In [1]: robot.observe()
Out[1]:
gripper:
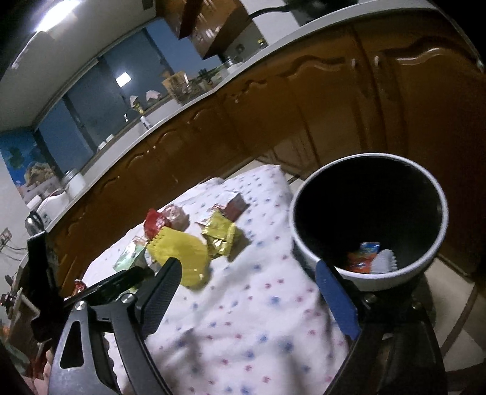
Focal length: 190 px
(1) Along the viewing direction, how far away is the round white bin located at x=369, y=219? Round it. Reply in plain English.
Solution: The camera is 28 cm from the round white bin located at x=369, y=219.
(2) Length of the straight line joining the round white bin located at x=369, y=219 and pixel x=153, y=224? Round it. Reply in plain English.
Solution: The distance is about 40 cm.
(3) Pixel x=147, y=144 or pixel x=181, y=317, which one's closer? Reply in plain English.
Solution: The closer one is pixel x=181, y=317.
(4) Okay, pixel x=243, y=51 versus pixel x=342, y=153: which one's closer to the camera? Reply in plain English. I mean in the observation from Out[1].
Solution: Pixel x=342, y=153 is the nearer one.
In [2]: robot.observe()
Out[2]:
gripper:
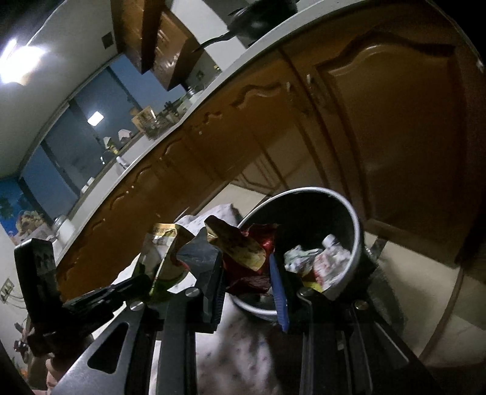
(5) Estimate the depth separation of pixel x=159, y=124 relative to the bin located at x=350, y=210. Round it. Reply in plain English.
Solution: Estimated 146 cm.
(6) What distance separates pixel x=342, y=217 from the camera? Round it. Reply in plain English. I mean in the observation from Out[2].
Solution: Roughly 25 cm from the viewpoint.
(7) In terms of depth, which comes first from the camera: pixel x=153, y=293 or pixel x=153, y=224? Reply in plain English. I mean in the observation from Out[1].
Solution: Pixel x=153, y=293 is closer to the camera.
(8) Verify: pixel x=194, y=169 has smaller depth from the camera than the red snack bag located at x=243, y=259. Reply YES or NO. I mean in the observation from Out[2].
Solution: NO
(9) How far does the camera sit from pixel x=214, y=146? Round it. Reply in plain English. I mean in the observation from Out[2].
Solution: That's 128 cm.
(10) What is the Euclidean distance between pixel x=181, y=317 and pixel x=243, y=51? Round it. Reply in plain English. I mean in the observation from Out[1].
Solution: 210 cm or so.
